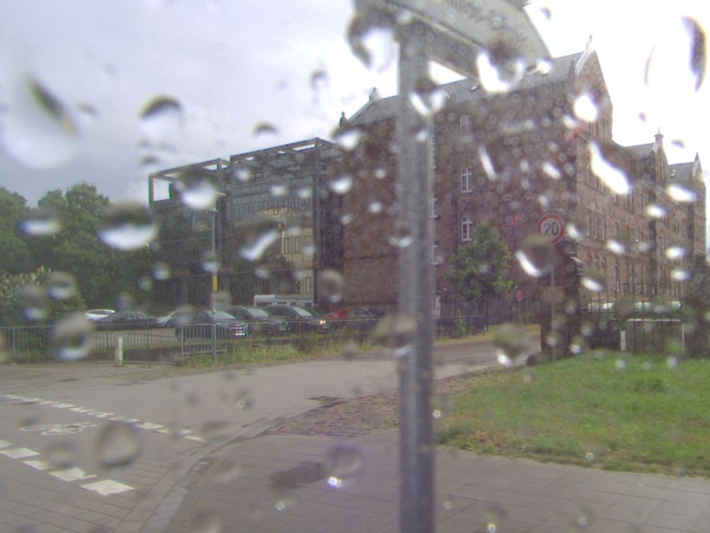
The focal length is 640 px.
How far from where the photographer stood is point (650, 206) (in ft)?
212

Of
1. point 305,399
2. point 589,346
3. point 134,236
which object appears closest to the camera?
point 305,399

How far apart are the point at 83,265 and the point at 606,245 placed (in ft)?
164

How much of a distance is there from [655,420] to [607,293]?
153 ft

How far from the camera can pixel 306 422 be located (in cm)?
861

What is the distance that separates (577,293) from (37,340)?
17.4 meters

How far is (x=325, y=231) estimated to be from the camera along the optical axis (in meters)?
61.4

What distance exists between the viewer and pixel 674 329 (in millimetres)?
13349

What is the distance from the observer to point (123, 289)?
68962 mm

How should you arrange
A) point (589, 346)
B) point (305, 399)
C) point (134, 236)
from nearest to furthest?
point (305, 399) → point (589, 346) → point (134, 236)

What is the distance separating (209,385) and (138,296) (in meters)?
60.0

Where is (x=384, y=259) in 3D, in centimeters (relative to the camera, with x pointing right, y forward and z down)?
(277, 5621, -61)

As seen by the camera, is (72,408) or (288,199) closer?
(72,408)

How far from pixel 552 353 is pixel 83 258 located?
62.2 m

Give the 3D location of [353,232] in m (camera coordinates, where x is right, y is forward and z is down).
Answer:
(0.01, 58.70, -2.98)

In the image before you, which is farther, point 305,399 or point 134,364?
point 134,364

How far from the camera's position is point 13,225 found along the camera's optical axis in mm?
80757

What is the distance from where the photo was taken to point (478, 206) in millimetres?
50379

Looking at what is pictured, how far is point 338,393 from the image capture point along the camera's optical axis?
1175 cm

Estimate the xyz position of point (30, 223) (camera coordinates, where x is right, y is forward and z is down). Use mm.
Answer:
(-34622, 75025, -4256)

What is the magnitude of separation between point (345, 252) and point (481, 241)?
63.0 ft

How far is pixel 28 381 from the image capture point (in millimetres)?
15321

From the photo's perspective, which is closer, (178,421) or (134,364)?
(178,421)
